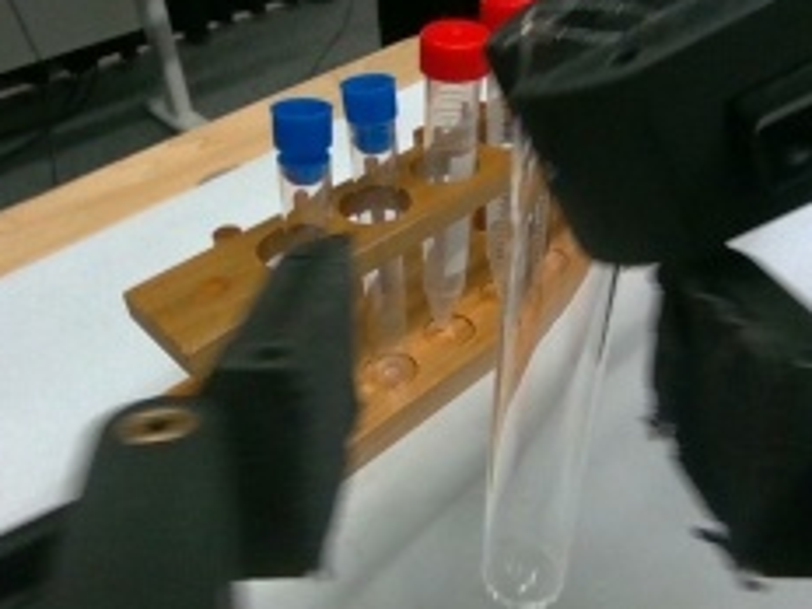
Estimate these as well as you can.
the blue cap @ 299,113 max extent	2.2 cm.
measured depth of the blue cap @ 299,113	19.7 cm.
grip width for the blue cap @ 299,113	1.4 cm.
